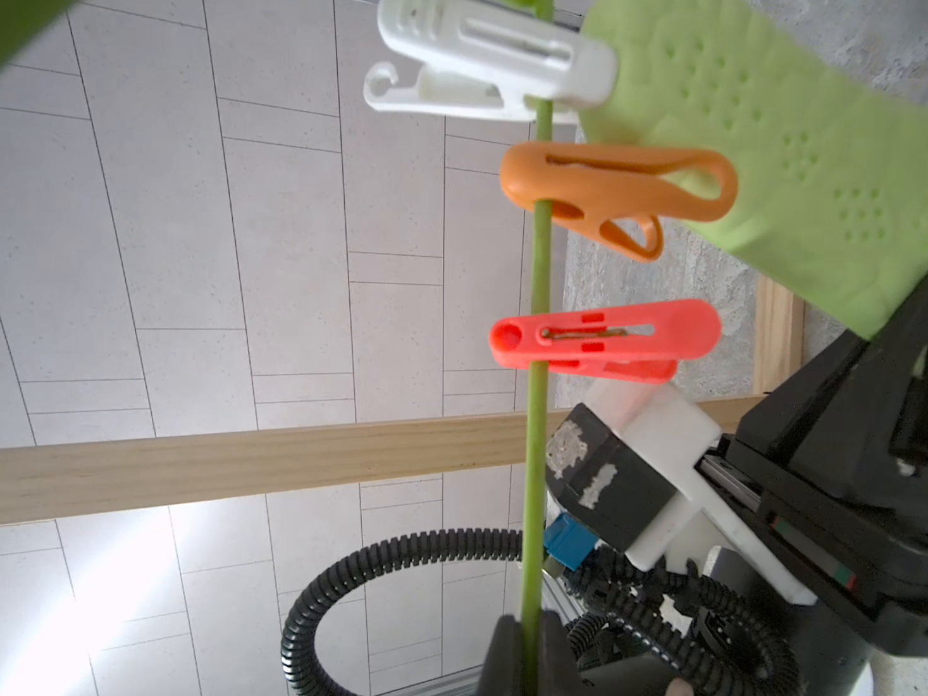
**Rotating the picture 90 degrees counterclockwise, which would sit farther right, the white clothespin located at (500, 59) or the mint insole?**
the mint insole

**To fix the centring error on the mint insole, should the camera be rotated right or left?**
right

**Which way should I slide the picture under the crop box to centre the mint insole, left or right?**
left

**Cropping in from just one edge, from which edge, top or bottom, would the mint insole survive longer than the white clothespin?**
top

